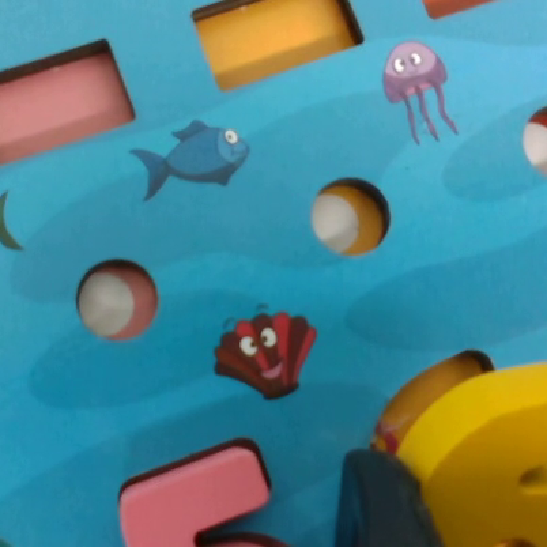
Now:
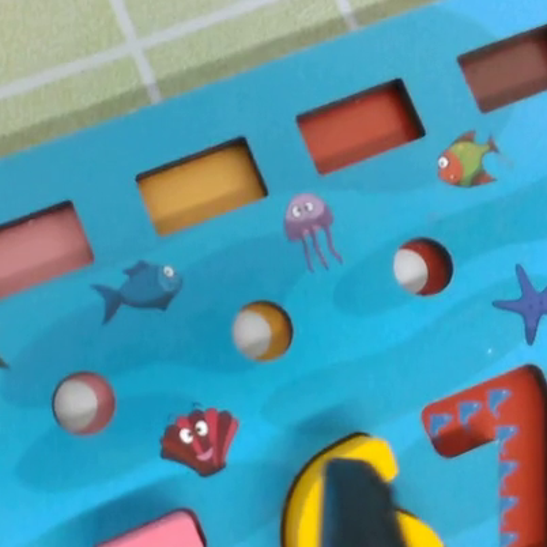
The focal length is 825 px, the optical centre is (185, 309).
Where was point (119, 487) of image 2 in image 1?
[159, 408]
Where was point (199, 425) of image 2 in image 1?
[265, 333]
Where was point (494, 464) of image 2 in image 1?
out of view
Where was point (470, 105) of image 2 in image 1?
out of view
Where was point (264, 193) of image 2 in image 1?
[358, 40]
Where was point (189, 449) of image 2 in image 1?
[252, 364]
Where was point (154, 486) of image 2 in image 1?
[205, 408]
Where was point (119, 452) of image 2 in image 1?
[160, 363]
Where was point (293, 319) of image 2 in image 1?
[390, 203]
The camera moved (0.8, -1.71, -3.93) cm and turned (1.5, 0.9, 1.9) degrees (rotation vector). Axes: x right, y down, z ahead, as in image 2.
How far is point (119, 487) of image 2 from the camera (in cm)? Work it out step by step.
Match in image 1: (159, 408)
Lens distortion: small
With the camera's turn undone = (159, 408) rotated by (-1.5, -0.9, -1.9) degrees = (150, 431)
Disparity in y = 431 − 487 = -56 px
Pixels from centre = 431 − 309 = 122 px
Depth = (focal length × move down − pixels from centre × move ahead) / disparity = (825 × (-1.71) − 122 × (-3.93)) / (-56) = (-1410.75 − (-479.46)) / (-56) = -931.29 / (-56) = 16.6 cm
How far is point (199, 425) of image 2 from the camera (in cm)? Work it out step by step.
Match in image 1: (265, 333)
Lens distortion: small
With the camera's turn undone = (265, 333) rotated by (-1.5, -0.9, -1.9) degrees = (253, 352)
Disparity in y = 352 − 425 = -73 px
Pixels from centre = 352 − 309 = 43 px
Depth = (focal length × move down − pixels from centre × move ahead) / disparity = (825 × (-1.71) − 43 × (-3.93)) / (-73) = (-1410.75 − (-168.99)) / (-73) = -1241.76 / (-73) = 17.0 cm
